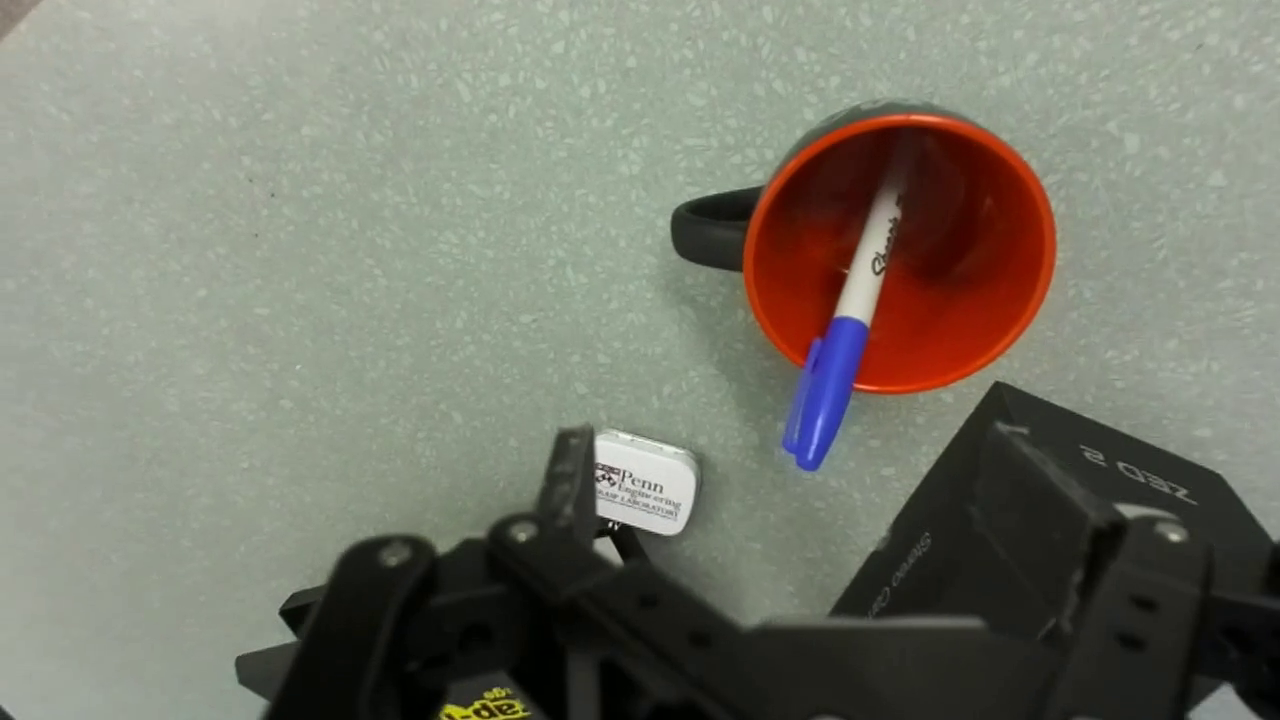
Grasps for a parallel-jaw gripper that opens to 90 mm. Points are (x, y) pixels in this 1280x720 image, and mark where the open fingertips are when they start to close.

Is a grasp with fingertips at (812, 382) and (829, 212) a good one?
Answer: No

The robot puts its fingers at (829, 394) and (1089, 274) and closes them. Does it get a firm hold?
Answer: No

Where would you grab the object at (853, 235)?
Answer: [[726, 247], [977, 82]]

